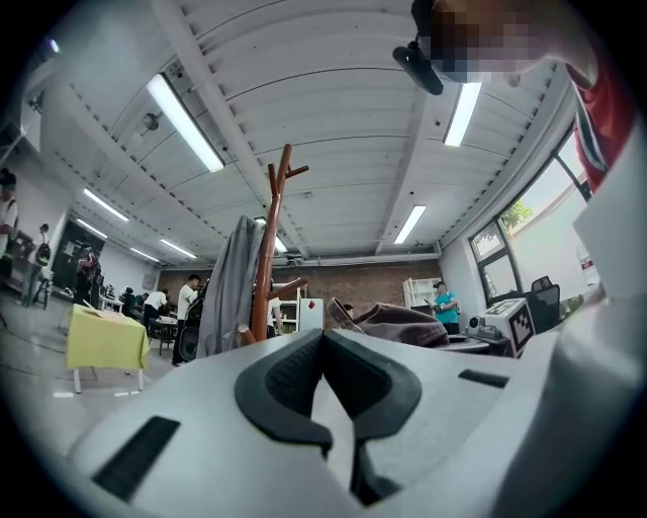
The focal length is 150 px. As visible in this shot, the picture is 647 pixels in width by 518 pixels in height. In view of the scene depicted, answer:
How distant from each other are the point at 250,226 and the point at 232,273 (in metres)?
0.14

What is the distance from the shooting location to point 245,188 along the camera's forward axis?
6.887 feet

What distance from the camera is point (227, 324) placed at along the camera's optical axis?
282 mm

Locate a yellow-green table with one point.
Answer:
(102,340)

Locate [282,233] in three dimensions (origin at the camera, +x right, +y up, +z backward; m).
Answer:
(-0.886, 0.491, -3.322)

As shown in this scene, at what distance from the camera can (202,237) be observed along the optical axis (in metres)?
3.40

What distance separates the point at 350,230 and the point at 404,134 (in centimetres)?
215.1

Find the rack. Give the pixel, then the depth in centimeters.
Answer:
(268,258), 35.4 centimeters

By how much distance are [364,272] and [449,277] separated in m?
2.35

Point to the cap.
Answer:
(404, 324)

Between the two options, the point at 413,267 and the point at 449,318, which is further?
the point at 413,267

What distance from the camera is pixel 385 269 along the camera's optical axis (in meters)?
3.95

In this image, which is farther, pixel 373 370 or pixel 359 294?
pixel 359 294

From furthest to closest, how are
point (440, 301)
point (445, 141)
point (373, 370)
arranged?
point (440, 301) → point (445, 141) → point (373, 370)

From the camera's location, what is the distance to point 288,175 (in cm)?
47.5

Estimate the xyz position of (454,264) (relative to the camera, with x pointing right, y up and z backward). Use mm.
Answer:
(3353, -241, -3144)

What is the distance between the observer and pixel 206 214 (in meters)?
2.61

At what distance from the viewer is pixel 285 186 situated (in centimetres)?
214.0

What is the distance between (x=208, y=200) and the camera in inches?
88.65

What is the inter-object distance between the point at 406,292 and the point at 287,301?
299.5 centimetres
